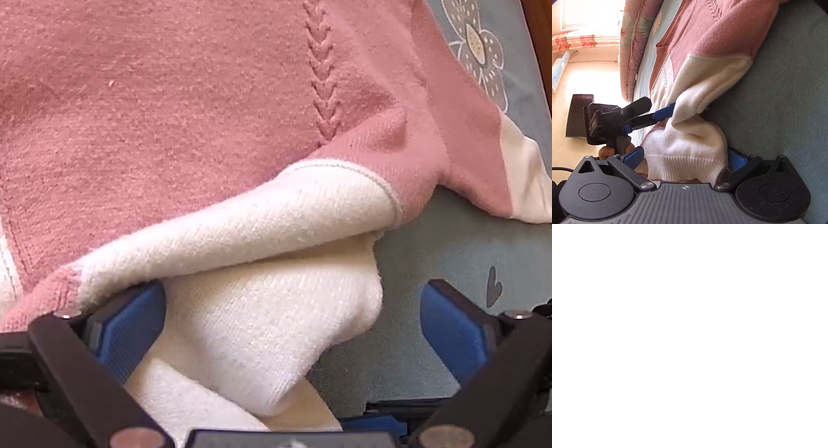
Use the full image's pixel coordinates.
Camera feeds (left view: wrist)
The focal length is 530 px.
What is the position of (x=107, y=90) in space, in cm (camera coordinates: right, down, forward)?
(-6.0, -4.6, 17.6)

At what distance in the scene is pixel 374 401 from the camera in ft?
0.88

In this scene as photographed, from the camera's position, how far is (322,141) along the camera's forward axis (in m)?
0.26

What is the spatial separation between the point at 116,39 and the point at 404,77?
213mm

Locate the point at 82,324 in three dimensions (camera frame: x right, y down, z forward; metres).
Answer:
(-0.041, 0.022, 0.107)

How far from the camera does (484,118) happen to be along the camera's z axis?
0.46 meters

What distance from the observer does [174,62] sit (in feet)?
0.64

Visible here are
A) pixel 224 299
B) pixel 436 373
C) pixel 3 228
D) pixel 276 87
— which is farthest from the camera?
pixel 436 373

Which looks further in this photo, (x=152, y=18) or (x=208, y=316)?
(x=152, y=18)

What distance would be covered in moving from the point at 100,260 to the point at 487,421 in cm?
10.6

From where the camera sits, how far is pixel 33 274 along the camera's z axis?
0.15m

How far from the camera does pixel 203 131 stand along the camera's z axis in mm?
203

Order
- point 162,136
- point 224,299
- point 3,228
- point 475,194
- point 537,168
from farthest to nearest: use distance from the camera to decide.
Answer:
point 537,168 → point 475,194 → point 162,136 → point 224,299 → point 3,228

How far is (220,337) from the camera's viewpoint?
0.530ft

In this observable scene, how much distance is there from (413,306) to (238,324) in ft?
0.61

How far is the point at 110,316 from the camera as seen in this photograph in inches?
4.43

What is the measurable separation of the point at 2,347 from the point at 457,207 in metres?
0.36

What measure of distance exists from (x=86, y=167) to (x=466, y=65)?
0.42m

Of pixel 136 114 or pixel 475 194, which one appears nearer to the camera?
pixel 136 114

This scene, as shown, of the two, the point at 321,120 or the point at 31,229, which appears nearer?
the point at 31,229

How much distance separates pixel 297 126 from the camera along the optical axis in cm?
24.9

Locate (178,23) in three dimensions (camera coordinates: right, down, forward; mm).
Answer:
(-40, -80, 199)

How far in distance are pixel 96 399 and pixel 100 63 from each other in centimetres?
13.6
